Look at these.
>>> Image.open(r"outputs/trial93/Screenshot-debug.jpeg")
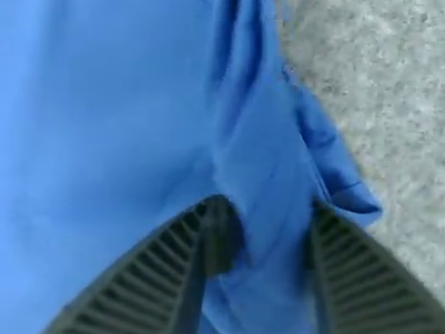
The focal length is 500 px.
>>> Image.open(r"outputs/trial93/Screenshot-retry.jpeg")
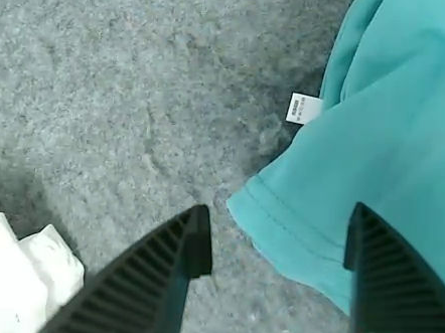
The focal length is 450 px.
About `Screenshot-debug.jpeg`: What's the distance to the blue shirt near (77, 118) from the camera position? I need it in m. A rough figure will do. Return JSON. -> {"result_m": 0.16}
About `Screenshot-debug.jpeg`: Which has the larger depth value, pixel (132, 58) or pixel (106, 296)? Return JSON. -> {"result": "pixel (132, 58)"}
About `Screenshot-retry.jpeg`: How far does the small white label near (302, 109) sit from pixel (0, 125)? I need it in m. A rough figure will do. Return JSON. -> {"result_m": 0.17}
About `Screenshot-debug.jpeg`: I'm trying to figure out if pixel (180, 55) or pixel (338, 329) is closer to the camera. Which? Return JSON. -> {"result": "pixel (338, 329)"}
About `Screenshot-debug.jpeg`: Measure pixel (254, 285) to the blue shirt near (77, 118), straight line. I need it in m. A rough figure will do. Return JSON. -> {"result_m": 0.08}
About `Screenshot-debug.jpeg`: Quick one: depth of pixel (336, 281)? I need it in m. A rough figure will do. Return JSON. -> {"result_m": 0.10}
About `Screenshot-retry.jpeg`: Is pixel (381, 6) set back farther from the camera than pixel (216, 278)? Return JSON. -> {"result": false}
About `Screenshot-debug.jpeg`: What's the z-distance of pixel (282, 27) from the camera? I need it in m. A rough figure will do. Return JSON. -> {"result_m": 0.17}
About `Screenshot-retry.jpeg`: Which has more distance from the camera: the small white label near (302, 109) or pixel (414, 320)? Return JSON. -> {"result": "small white label near (302, 109)"}
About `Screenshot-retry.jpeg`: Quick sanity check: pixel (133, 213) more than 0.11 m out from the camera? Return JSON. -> {"result": true}
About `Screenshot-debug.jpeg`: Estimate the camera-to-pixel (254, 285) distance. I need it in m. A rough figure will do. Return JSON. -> {"result_m": 0.13}
